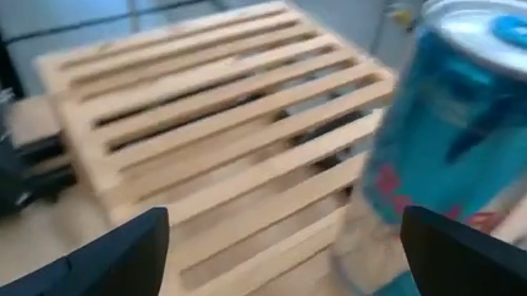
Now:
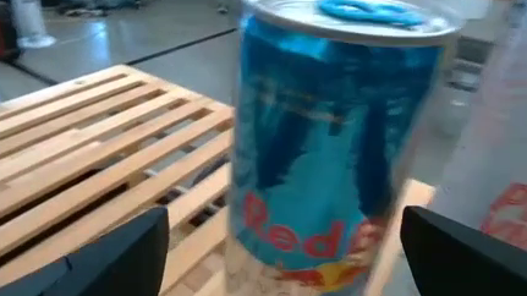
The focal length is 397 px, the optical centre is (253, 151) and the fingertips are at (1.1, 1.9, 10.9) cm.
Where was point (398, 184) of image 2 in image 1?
[524, 187]
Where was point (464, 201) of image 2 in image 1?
out of view
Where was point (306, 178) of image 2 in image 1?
[440, 166]
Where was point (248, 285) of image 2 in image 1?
[363, 231]
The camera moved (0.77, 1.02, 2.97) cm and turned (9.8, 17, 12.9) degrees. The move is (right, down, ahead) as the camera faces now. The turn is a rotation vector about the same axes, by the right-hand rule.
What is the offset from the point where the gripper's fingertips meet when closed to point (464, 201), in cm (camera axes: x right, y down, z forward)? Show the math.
Match in image 1: out of view, so can't triangulate
Estimated depth ≈ 14.5 cm
Right of the camera = (x - centre x) * depth / focal length = (464 - 253) * 14.5 / 397 = 7.7 cm
Down from the camera = (y - centre y) * depth / focal length = (201 - 151) * 14.5 / 397 = 1.8 cm
Offset = (right, down, depth) - fingertips = (7.7, 1.8, 14.5) - (1.1, 1.9, 10.9) = (6.6, -0.1, 3.6) cm
Would closing now pinch that exact spot? no
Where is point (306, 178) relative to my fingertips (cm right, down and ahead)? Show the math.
Match in image 1: (440, 166)
Lens distortion: small
With the camera's turn undone = (440, 166) rotated by (-9.8, -17, -12.9) degrees = (319, 204)
Shift in y = 204 - 178 = 26 px
Pixels from centre = 204 - 151 = 53 px
Depth = (focal length * move down - pixels from centre * move ahead) / shift = (397 * 1.02 - 53 * 2.97) / 26 = (404.94 - 157.41) / 26 = 247.53 / 26 = 9.5 cm
Right of the camera = (x - centre x) * depth / focal length = (306 - 253) * 9.5 / 397 = 1.3 cm
Down from the camera = (y - centre y) * depth / focal length = (178 - 151) * 9.5 / 397 = 0.6 cm
Offset = (right, down, depth) - fingertips = (1.3, 0.6, 9.5) - (1.1, 1.9, 10.9) = (0.2, -1.3, -1.4) cm
Would closing now pinch that exact spot? maybe
